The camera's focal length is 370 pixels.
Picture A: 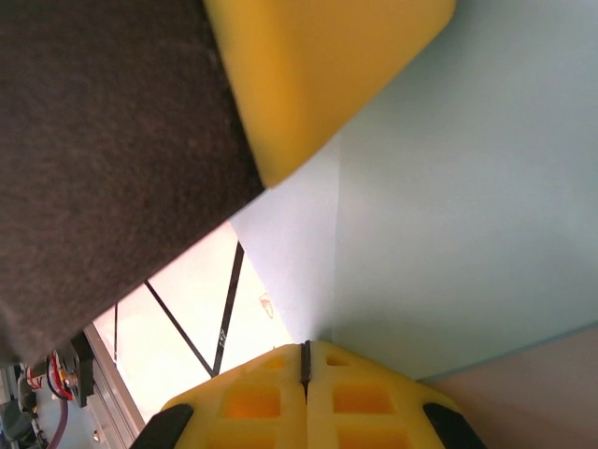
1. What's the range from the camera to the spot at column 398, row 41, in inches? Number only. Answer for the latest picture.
1.6
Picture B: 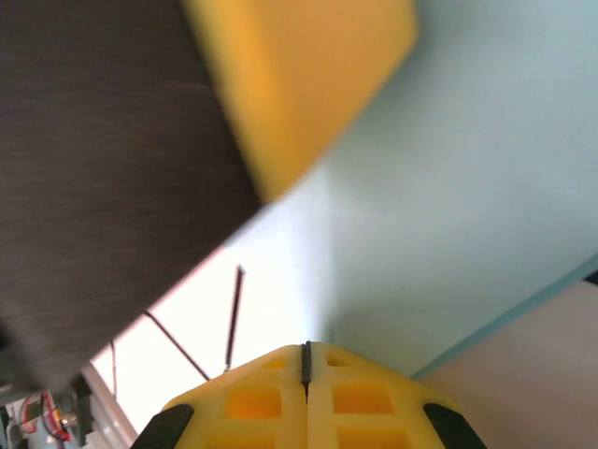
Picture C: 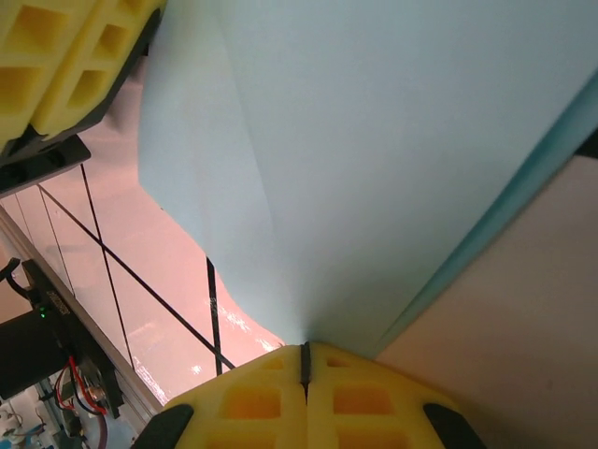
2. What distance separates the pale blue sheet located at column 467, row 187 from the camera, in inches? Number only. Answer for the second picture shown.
2.6
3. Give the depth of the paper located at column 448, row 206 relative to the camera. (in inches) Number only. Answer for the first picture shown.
2.5
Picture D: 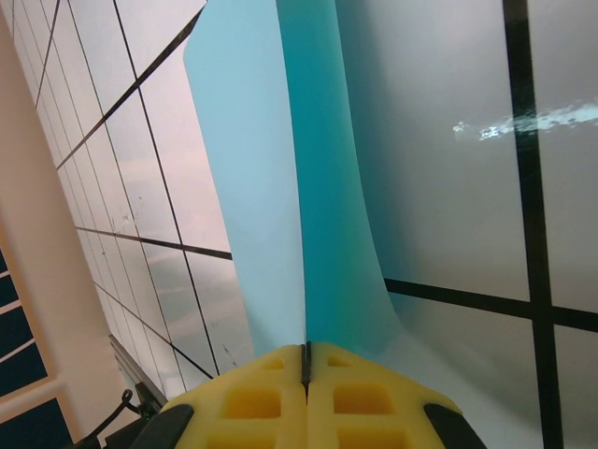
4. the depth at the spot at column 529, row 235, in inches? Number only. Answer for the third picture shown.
2.0
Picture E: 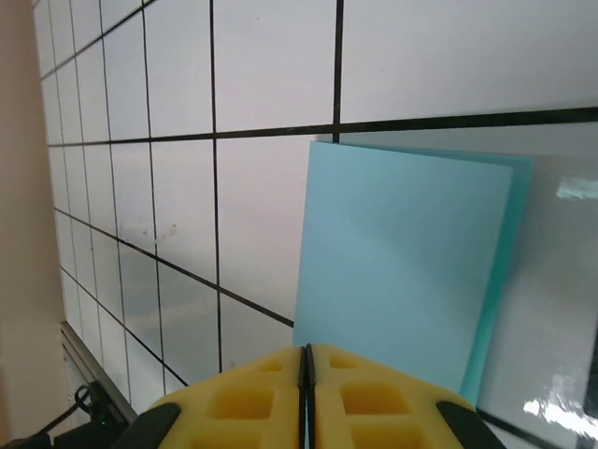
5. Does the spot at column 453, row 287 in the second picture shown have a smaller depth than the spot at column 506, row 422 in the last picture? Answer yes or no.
yes
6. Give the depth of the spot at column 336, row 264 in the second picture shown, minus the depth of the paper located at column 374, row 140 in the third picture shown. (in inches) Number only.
1.1
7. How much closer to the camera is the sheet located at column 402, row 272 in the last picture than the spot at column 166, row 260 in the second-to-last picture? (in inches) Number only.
4.8
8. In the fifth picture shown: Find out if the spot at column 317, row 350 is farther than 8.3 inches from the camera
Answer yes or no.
no
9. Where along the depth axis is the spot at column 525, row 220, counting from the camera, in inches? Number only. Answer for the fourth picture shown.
2.8
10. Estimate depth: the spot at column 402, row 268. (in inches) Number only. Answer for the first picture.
2.9
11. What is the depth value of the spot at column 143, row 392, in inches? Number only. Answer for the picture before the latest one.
21.0
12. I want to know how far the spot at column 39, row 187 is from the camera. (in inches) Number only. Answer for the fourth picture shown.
24.7
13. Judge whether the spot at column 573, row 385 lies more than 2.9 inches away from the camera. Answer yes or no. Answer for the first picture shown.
no
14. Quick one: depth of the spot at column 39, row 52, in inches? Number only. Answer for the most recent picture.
21.7
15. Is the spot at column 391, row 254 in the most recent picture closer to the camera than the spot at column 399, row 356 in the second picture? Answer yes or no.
no
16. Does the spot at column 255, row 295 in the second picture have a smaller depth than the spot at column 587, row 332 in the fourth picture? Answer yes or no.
no
